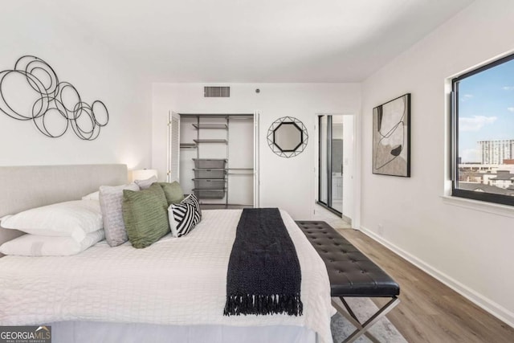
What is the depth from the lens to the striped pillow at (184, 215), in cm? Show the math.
Opposite edges: (186, 196), (186, 235)
True span across the line of sight ~ 31.5 cm
Span in pixels = 235 - 196 = 39 px
Focal length ~ 230 px
Depth = focal length * true span / span in pixels = 230 * 31.5 / 39 = 185.8 cm
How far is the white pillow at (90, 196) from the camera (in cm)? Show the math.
Opposite edges: (81, 197), (99, 198)
True span across the line of sight ~ 15.5 cm
Span in pixels = sqrt((99 - 81)**2 + (198 - 197)**2) = 18 px
Depth = focal length * true span / span in pixels = 230 * 15.5 / 18 = 198.1 cm
